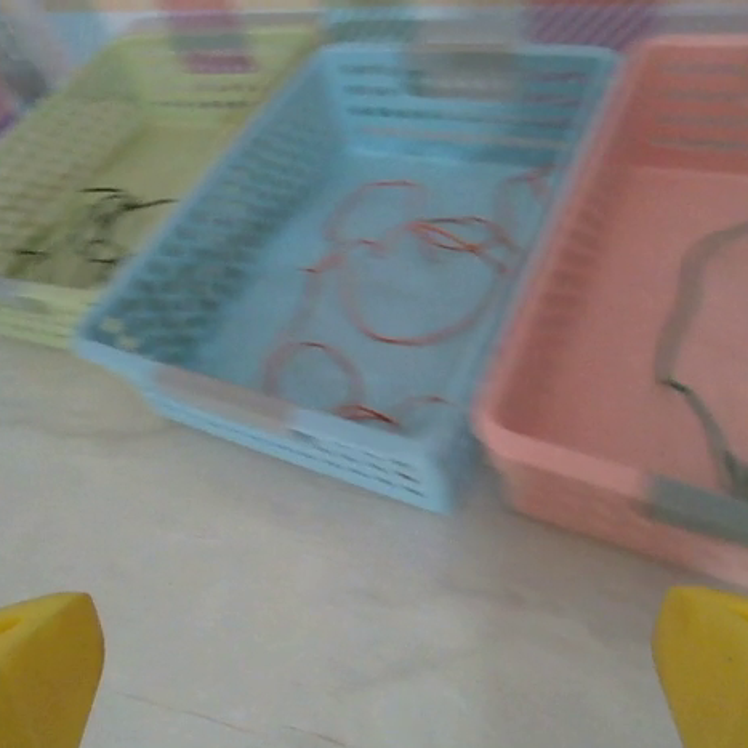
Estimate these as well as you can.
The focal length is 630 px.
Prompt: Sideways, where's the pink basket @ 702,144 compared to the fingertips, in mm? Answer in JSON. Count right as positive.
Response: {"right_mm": 207}

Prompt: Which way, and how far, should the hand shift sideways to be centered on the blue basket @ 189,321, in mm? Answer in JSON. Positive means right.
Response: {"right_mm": -113}

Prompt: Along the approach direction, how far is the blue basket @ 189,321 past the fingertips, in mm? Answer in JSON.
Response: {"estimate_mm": 303}

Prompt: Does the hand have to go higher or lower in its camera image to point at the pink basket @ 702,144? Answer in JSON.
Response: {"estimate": "up"}

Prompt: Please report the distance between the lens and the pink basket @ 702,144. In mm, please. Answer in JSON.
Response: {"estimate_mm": 389}

